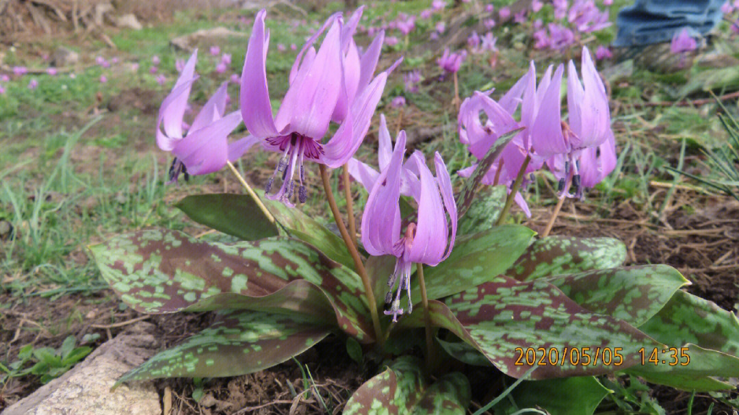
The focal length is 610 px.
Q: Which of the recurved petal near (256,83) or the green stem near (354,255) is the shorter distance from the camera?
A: recurved petal
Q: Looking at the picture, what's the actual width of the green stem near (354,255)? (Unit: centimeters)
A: 0.3
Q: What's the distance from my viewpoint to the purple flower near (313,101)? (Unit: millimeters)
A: 220
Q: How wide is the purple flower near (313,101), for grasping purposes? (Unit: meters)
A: 0.051
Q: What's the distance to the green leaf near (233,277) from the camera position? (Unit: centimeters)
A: 29.5
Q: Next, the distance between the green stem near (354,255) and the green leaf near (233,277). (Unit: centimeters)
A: 6.7
